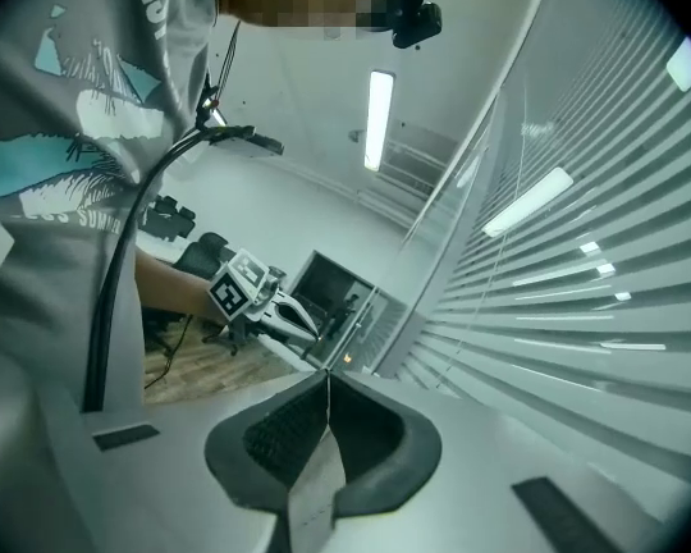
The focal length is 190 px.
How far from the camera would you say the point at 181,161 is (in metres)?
3.52

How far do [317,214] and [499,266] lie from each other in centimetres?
357.5

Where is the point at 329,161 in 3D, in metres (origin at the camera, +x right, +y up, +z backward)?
(-0.298, 2.312, -3.542)

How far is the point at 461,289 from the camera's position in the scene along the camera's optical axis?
31.3cm

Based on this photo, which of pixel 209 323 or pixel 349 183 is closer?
pixel 209 323

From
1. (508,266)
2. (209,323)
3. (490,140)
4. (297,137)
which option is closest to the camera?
(508,266)

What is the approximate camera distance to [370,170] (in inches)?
125.97

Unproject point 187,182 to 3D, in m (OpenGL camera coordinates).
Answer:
(-3.875, 2.361, -3.614)

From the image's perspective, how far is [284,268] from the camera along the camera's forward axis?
3.42 meters

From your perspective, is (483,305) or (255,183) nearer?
(483,305)

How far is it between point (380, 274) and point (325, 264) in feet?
3.33

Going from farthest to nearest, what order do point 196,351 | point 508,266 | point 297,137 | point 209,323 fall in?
point 297,137 → point 209,323 → point 196,351 → point 508,266

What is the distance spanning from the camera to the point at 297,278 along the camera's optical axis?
11.140ft

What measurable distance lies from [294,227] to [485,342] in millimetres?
3645

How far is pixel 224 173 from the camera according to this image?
364.0 cm

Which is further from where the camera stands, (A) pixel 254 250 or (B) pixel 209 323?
(A) pixel 254 250

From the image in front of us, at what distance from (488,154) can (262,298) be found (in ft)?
2.28

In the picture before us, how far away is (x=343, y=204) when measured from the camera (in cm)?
354.2

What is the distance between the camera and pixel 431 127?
7.037ft

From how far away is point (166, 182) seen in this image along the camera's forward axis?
352.4 cm

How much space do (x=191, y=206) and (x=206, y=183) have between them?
651 millimetres

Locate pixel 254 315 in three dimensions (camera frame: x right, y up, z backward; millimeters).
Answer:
(-135, -58, -263)

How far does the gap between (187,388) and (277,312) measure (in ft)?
5.62
